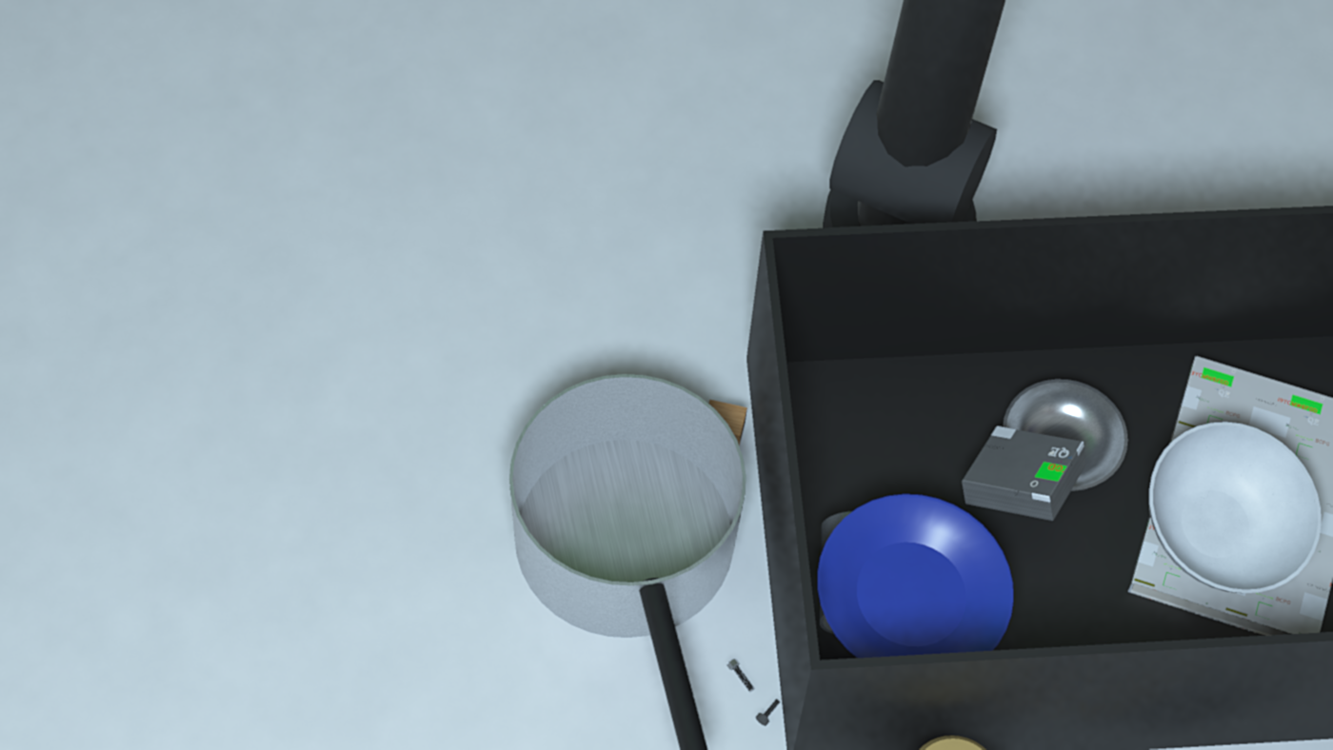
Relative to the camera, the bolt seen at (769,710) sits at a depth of 7.3 feet.
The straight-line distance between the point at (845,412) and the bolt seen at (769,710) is 1.0 feet.
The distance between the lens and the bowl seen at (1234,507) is 7.6 feet.
